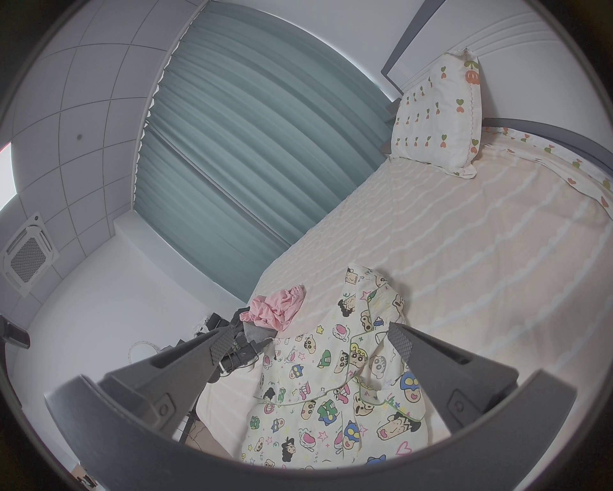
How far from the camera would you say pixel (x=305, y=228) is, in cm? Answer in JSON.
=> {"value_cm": 175.9}
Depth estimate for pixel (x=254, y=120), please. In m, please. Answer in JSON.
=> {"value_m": 1.219}
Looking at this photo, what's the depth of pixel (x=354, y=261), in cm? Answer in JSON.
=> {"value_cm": 55.6}
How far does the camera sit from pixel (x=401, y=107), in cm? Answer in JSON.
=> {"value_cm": 65.6}
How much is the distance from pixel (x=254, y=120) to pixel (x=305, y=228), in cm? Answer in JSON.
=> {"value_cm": 115.7}
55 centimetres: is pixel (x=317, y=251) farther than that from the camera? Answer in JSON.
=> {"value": true}
